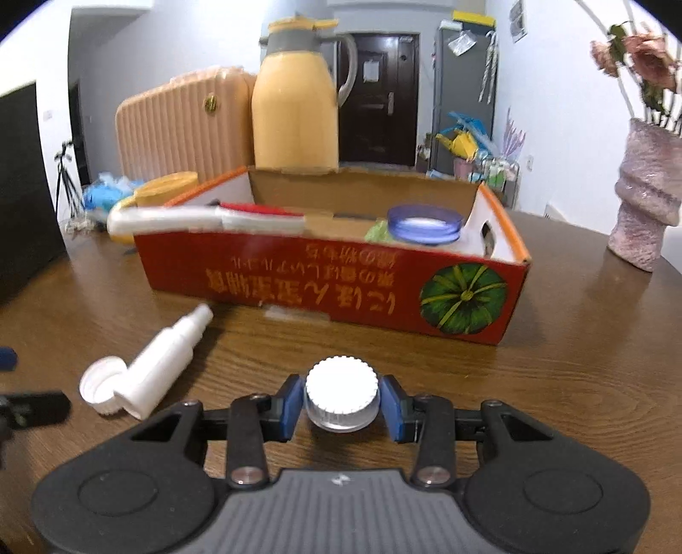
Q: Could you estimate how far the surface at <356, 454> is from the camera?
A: roughly 15.4 cm
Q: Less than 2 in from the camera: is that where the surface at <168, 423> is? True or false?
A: false
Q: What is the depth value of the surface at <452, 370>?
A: roughly 20.1 cm
